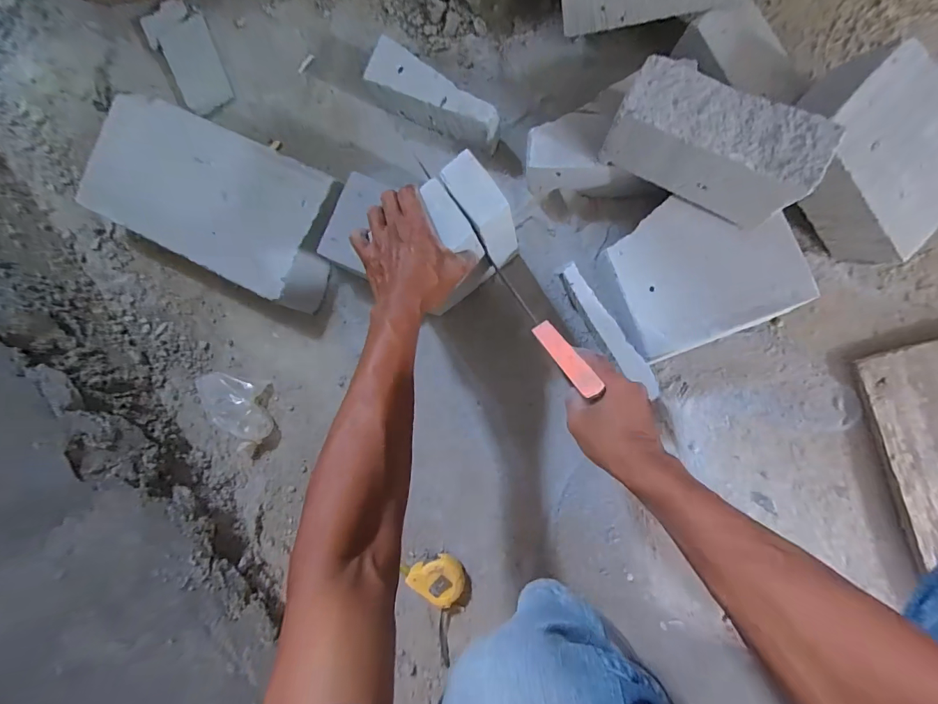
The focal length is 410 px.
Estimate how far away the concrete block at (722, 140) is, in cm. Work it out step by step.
Opposite edges: (624, 95), (817, 186)
True span ≈ 23.3 cm
Span in pixels = √((817 − 624)² + (186 − 95)²) = 213 px
Distance from the camera = focal length × true span ÷ span in pixels = 410 × 23.3 ÷ 213 = 44.8 cm
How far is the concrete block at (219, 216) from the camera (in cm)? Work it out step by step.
Opposite edges: (87, 160), (328, 274)
True span ≈ 41.6 cm
Span in pixels = √((328 − 87)² + (274 − 160)²) = 267 px
Distance from the camera = focal length × true span ÷ span in pixels = 410 × 41.6 ÷ 267 = 63.9 cm
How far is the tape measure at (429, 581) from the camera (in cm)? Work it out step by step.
Opposite edges: (400, 573), (465, 573)
True span ≈ 9.5 cm
Span in pixels = 465 − 400 = 65 px
Distance from the camera = focal length × true span ÷ span in pixels = 410 × 9.5 ÷ 65 = 59.9 cm
